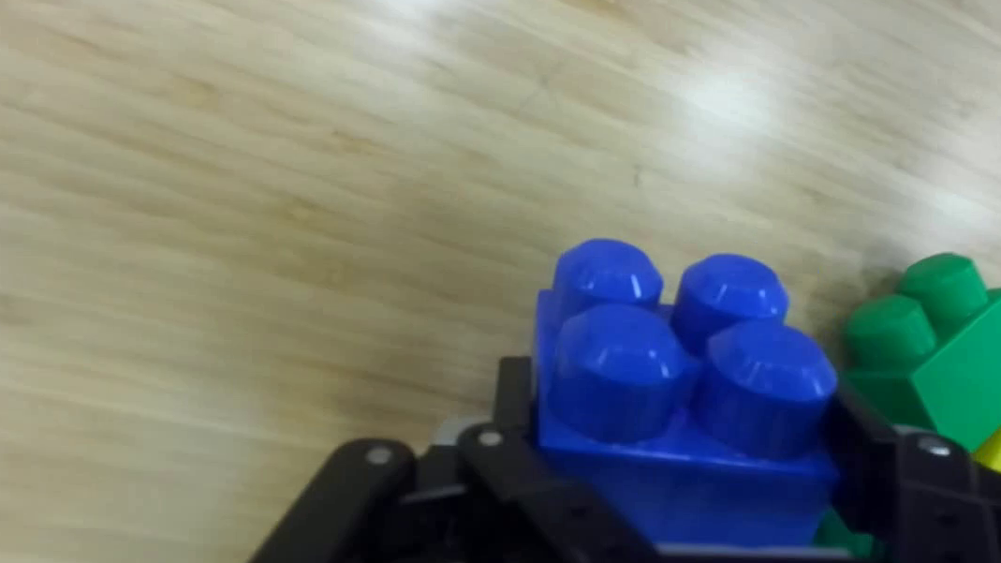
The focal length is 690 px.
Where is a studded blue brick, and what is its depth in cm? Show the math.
Location: (622, 373)
Edge pixels: (537, 386), (827, 400)
Apparent span = √((827 - 537)² + (400 - 386)²) = 290 px
Physical span ≈ 5.8 cm
Distance from the camera = focal length × physical span / apparent span = 690 × 5.8 / 290 = 13.8 cm
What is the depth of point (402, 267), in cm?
20.8
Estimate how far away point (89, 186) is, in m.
0.181
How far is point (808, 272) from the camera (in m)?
0.260
